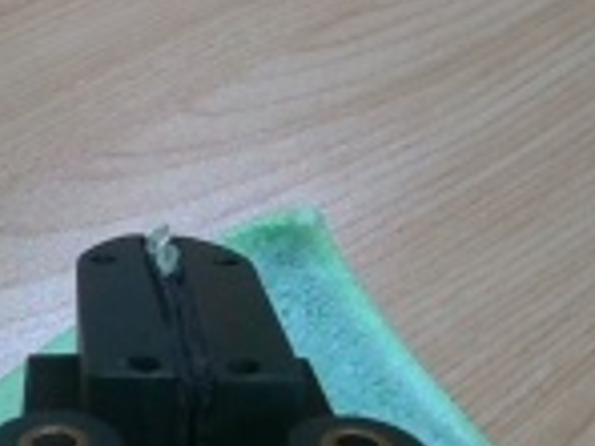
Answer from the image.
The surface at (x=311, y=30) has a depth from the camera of 0.216 metres.
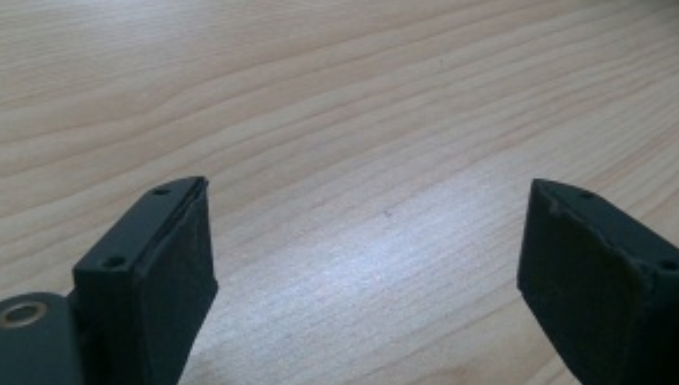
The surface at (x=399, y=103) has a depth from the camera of 0.197 metres.
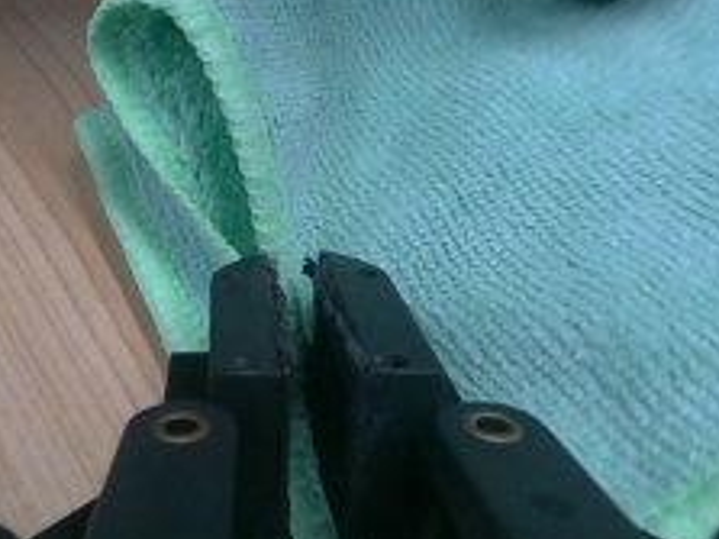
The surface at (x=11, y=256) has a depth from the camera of 0.130 metres.
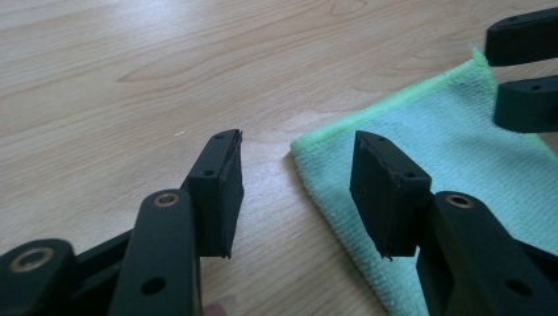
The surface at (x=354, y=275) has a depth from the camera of 0.112 metres.
